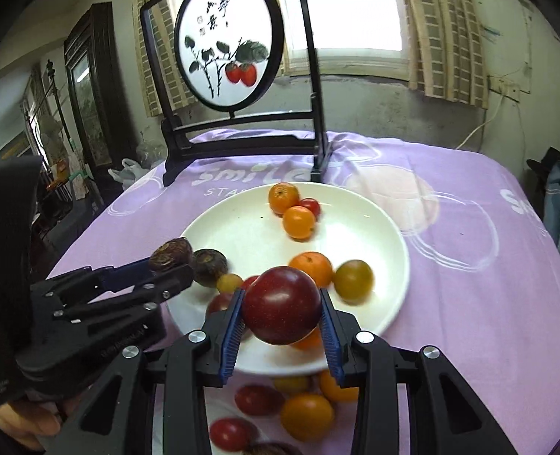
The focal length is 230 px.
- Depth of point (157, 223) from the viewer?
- It's about 0.352 m away.
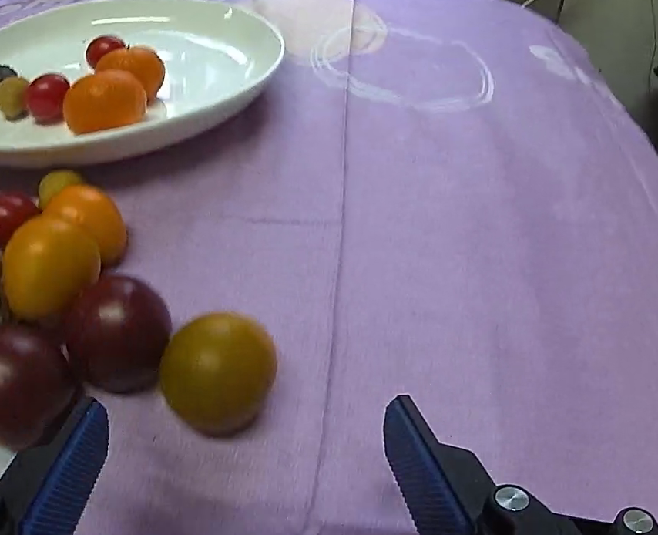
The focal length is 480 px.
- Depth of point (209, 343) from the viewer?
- It's about 0.139 m away.
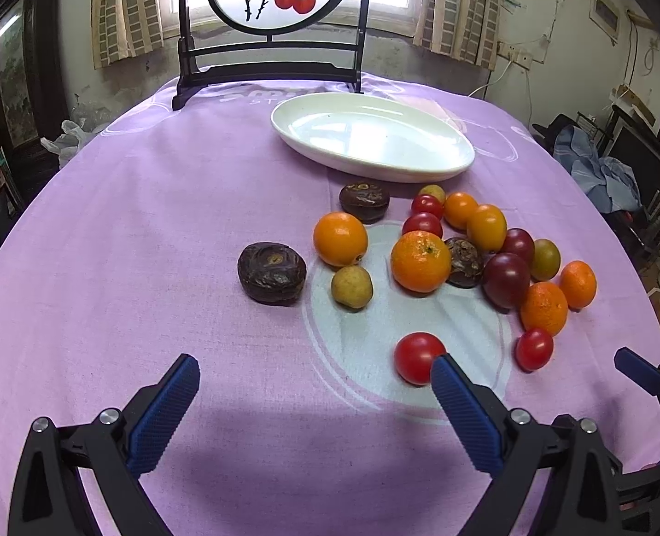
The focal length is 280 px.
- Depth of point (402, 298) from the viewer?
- It's about 0.193 m away.
